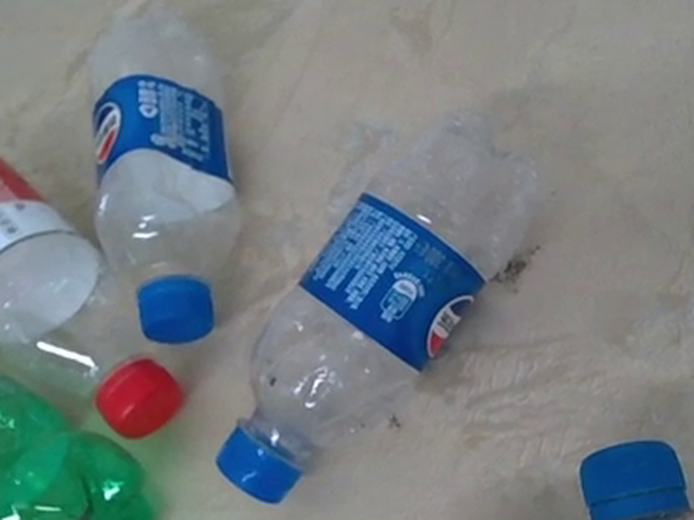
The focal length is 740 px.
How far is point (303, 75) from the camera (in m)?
0.368
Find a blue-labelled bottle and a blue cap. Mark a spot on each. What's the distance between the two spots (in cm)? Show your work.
Blue-labelled bottle: at (347, 343), depth ≈ 25.1 cm
Blue cap: at (635, 479), depth ≈ 21.5 cm
Gap in the image plane ≈ 9.6 cm
Depth gap = 25.1 - 21.5 = 3.6 cm
Total distance = √(gap in the image plane² + depth gap²) = √(9.6² + 3.6²) = 10.3 cm
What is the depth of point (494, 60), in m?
0.332
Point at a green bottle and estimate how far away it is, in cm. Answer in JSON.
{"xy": [47, 496], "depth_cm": 27.1}
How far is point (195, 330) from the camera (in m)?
0.310
